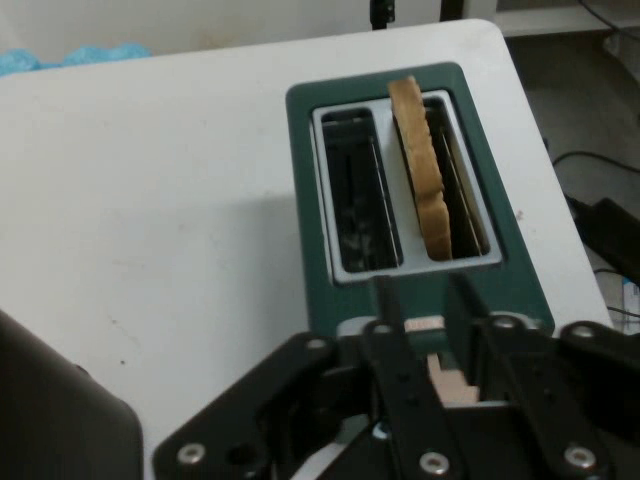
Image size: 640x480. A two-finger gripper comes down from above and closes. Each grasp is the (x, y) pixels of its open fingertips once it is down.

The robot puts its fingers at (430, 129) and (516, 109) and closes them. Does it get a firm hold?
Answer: No

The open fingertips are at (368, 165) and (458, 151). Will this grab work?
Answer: Yes

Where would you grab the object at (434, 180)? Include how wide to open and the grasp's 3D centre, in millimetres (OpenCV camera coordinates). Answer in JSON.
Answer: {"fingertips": [[382, 163], [444, 151]], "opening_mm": 36, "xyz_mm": [54, -47, 350]}

